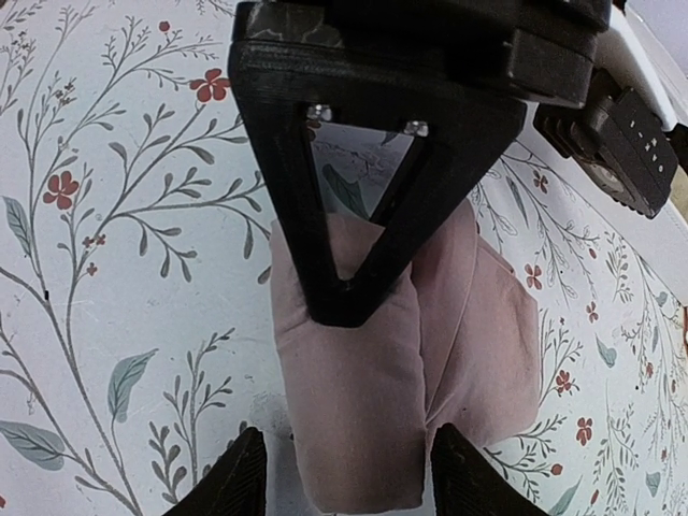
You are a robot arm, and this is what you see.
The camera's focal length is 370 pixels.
Depth of the spot at pixel x=62, y=382 from the viewer? Roughly is fine. Reply in plain English.
About 9cm from the camera.
Depth of the spot at pixel x=507, y=315 from the viewer? Roughly is fine. Reply in plain English.
About 13cm from the camera.
Depth of the spot at pixel x=399, y=176 from the viewer? Roughly is fine. Reply in plain English.
About 11cm from the camera.
Depth of the spot at pixel x=416, y=171 from the viewer? Roughly is fine. Reply in plain English.
About 11cm from the camera.
Depth of the spot at pixel x=398, y=144 from the viewer? Roughly is fine. Reply in plain English.
About 16cm from the camera.
Depth of the spot at pixel x=217, y=247 from the viewer? Roughly is fine. Reply in plain English.
About 13cm from the camera.
Depth of the spot at pixel x=141, y=355 from the viewer? Roughly is fine. Reply in plain English.
Somewhere near 11cm.
